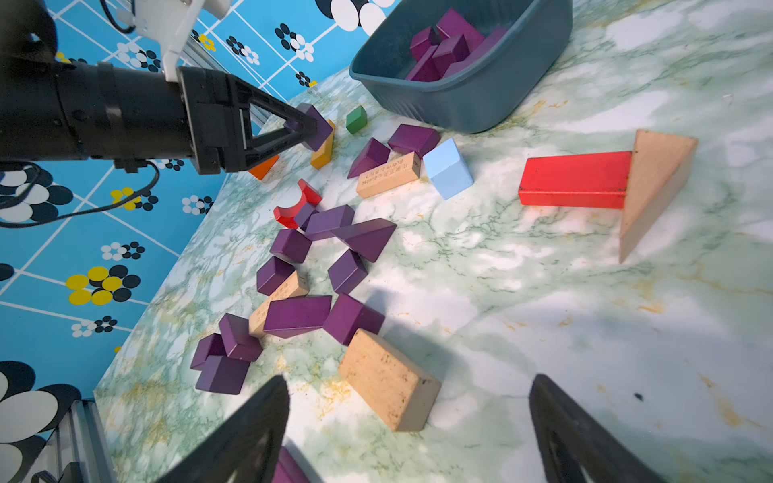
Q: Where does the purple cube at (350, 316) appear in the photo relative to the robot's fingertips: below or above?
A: Above
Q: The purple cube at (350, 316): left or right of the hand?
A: left
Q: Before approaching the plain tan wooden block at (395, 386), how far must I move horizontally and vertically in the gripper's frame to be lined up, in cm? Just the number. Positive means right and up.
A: (-0.4, -5.0)
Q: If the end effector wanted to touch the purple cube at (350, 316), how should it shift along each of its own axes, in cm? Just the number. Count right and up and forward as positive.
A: (-3.8, -4.8, 8.8)
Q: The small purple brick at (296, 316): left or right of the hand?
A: left
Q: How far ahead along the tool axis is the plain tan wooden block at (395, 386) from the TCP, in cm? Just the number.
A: 3.8
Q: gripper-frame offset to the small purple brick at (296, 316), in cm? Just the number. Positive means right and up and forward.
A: (-9.9, -8.6, 12.9)
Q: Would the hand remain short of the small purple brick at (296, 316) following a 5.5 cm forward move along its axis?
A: Yes
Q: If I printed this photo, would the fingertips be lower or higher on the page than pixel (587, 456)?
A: Higher
